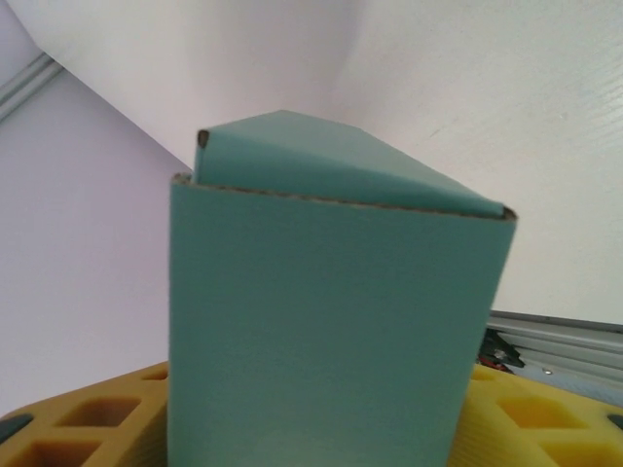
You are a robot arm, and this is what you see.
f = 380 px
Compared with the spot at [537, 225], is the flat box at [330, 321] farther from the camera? no
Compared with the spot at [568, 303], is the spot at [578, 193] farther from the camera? no
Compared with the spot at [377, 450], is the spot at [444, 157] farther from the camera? yes
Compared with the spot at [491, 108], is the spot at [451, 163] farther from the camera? yes
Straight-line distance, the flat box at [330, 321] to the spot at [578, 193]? 7.8 inches
